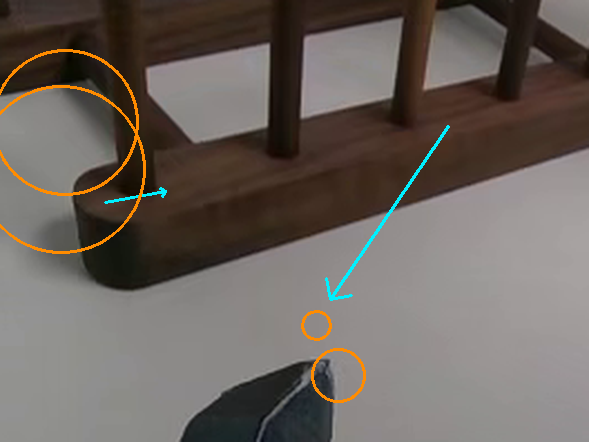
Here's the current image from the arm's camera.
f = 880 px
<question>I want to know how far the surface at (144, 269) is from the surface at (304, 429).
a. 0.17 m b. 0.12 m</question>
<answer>b. 0.12 m</answer>
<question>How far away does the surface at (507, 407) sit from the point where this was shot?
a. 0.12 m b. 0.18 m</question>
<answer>b. 0.18 m</answer>
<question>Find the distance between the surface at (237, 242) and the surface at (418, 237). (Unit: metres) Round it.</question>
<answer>0.05 m.</answer>
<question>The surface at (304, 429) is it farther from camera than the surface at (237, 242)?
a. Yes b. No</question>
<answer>b. No</answer>
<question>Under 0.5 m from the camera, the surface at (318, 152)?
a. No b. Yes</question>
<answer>b. Yes</answer>
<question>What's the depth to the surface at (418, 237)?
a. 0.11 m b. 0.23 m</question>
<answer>b. 0.23 m</answer>
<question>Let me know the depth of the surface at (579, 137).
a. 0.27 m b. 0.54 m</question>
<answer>a. 0.27 m</answer>
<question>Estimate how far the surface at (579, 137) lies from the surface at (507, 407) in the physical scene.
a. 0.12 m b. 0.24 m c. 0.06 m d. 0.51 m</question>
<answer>a. 0.12 m</answer>
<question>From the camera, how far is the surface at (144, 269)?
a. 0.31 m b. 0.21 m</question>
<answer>b. 0.21 m</answer>
